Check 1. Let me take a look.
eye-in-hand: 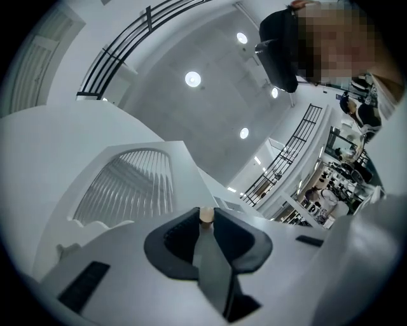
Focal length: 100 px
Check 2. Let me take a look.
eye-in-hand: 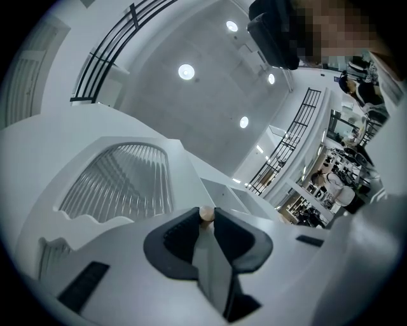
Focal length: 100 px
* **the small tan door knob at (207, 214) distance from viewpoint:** 0.10 meters.
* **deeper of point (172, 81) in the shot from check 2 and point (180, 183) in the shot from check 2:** Point (172, 81) in the shot from check 2.
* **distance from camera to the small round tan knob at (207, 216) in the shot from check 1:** 0.10 meters.
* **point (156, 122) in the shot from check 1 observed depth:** 3.54 meters.
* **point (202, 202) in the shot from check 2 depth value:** 0.14 meters.
